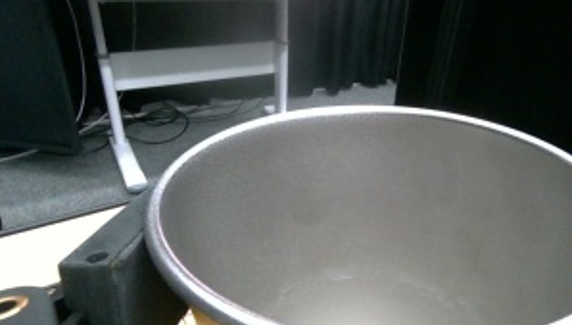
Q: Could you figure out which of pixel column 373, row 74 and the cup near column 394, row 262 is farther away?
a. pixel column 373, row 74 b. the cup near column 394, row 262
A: a.
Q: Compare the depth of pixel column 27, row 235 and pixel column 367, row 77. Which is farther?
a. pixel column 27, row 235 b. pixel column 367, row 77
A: b.
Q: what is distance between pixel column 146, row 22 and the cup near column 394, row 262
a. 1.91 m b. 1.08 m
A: a.
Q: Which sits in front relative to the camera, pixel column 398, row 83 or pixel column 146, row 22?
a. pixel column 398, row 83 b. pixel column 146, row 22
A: a.
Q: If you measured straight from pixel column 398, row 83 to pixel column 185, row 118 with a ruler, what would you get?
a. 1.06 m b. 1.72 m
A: a.
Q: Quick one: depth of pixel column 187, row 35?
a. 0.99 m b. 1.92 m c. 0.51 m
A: b.
